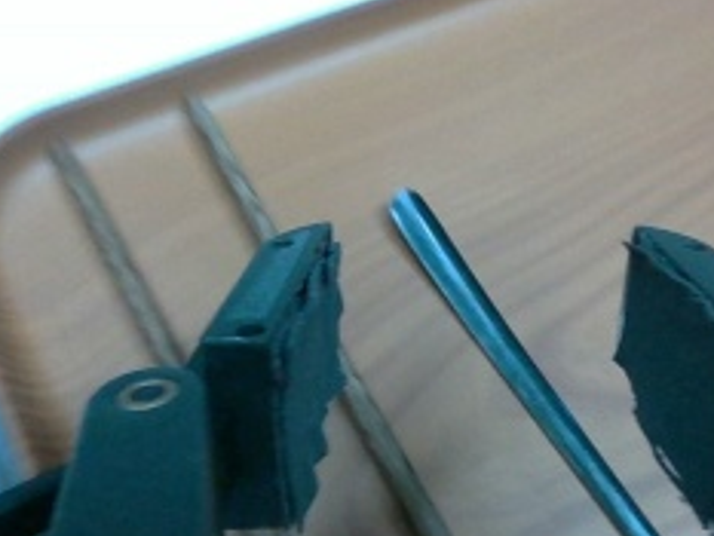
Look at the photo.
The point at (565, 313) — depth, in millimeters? 160 mm.
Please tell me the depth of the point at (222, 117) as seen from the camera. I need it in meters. 0.185 m.
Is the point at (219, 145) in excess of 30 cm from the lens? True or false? False.
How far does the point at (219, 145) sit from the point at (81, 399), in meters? 0.072 m.
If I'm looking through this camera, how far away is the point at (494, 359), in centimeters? 15.3 cm.
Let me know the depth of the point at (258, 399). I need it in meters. 0.077 m.
